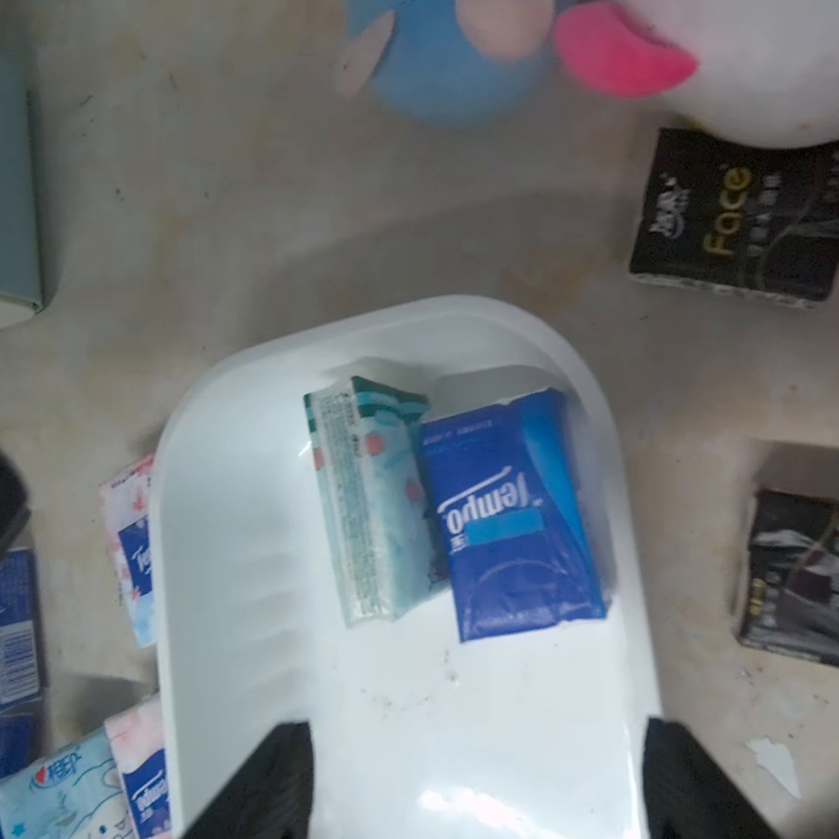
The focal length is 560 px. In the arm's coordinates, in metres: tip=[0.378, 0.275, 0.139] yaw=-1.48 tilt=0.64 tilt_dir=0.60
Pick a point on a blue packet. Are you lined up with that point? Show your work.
Blue packet: pixel (527, 583)
Going straight down, the gripper lands at: (548, 639)
Offset right in the image ≈ -0.006 m
Offset up in the image ≈ 0.016 m
Image right, in the arm's axes = (cos(yaw), sin(yaw)) = (cos(-1.48), sin(-1.48)) = (0.091, -0.996)
Image up, in the arm's axes = (-sin(yaw), cos(yaw)) = (0.996, 0.091)
Move = offset right × image right + offset up × image up = -0.006 × (0.091, -0.996) + 0.016 × (0.996, 0.091) = (0.015, 0.007) m
Goal = tip + move = (0.378, 0.275) + (0.015, 0.007) = (0.393, 0.282) m
Distance to move = √(0.015² + 0.007²) = 0.017 m
Lined up (within 0.02 m)? 0.017 < 0.02, so yes
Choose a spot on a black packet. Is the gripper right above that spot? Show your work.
Black packet: pixel (745, 212)
Going straight down, the gripper lands at: (548, 639)
Offset right in the image ≈ 0.060 m
Offset up in the image ≈ 0.123 m
Image right, in the arm's axes = (cos(yaw), sin(yaw)) = (cos(-1.48), sin(-1.48)) = (0.091, -0.996)
Image up, in the arm's axes = (-sin(yaw), cos(yaw)) = (0.996, 0.091)
Move = offset right × image right + offset up × image up = 0.060 × (0.091, -0.996) + 0.123 × (0.996, 0.091) = (0.128, -0.049) m
Goal = tip + move = (0.378, 0.275) + (0.128, -0.049) = (0.506, 0.226) m
Distance to move = √(0.128² + (-0.049)²) = 0.137 m
Lined up (within 0.02 m)? 0.137 ≥ 0.02, so no
